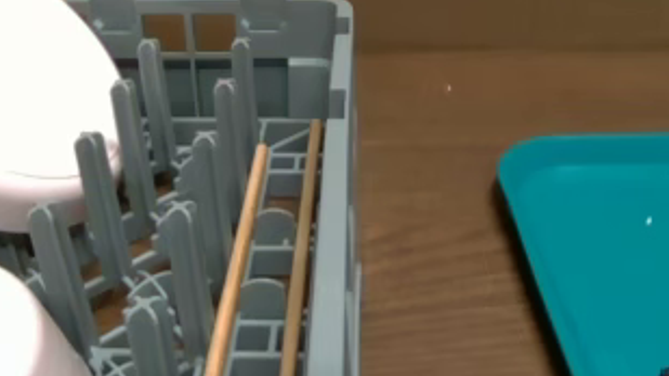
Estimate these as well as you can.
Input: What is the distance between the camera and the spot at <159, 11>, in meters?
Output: 0.431m or so.
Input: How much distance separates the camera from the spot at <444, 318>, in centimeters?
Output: About 34.4cm.
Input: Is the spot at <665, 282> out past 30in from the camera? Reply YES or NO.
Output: NO
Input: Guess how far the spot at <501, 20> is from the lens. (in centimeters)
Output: Close to 60.1cm.
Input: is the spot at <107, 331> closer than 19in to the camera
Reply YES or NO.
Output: YES
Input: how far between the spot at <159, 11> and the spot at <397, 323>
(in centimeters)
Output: approx 24.1cm
